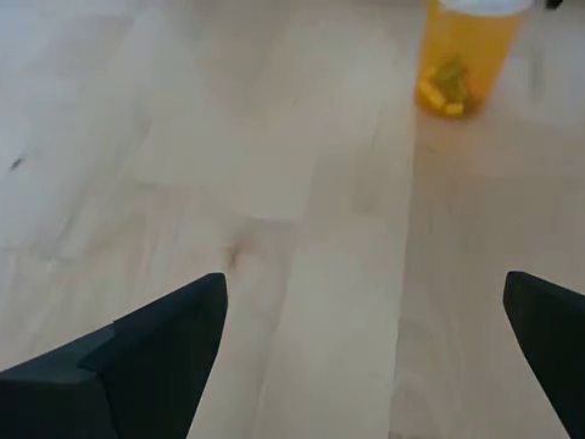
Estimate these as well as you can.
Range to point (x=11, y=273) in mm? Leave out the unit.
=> 180
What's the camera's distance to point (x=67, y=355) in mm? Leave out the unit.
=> 67
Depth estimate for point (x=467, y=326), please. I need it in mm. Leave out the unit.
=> 142
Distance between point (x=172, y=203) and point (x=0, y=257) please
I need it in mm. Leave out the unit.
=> 76
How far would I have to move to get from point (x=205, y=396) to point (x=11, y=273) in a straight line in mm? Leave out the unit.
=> 104
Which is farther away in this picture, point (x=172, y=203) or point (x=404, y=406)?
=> point (x=172, y=203)
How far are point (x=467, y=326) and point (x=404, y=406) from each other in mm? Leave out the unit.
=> 38
